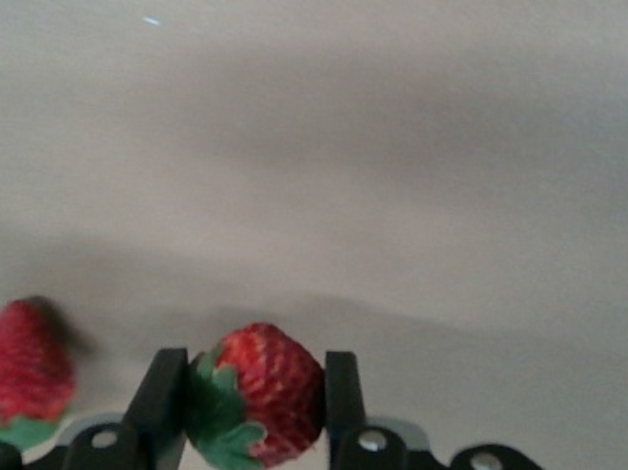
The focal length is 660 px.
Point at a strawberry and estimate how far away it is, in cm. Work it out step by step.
Position in the image: (254, 411)
Endpoints: (193, 445), (312, 359)
Size in the image = √((312 − 193)² + (445 − 359)²) = 147 px
Actual size ≈ 3.1 cm
Depth = focal length × actual size / size in the image = 660 × 3.1 / 147 = 13.9 cm
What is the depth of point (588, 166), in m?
0.179
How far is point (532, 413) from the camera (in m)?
0.196
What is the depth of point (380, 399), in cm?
19.5
